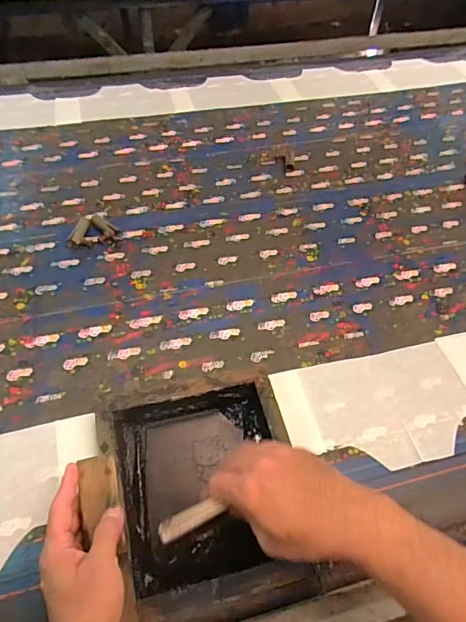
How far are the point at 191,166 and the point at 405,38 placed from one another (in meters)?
1.066

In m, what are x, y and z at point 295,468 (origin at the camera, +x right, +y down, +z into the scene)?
(0.056, 0.141, 0.391)

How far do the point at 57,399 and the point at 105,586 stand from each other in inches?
10.91

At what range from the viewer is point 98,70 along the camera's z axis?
4.199ft

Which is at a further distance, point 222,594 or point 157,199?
point 157,199

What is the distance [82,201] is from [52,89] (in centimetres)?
53.1

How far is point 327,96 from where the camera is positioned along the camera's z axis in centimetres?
117.6

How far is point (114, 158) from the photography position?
95.6 centimetres

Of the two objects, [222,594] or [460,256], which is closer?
[222,594]

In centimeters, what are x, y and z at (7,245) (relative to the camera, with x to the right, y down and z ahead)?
(-39.9, -11.6, 77.4)

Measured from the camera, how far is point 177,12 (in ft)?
5.888

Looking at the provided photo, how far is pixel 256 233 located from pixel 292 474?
1.725 ft

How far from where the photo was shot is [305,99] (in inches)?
45.90

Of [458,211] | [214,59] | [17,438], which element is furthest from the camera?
[214,59]

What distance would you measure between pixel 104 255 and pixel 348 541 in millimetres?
598

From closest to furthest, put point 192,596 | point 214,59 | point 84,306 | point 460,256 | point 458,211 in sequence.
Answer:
point 192,596
point 84,306
point 460,256
point 458,211
point 214,59

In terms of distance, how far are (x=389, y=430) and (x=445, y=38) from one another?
59.42 inches

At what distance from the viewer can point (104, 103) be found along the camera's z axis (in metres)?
1.099

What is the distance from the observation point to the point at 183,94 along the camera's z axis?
3.807 ft

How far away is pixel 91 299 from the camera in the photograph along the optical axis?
0.711m

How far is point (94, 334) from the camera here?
0.668 meters

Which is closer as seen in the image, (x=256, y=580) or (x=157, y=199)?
(x=256, y=580)

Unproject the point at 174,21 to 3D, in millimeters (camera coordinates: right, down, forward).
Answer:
(-244, -1209, 1833)
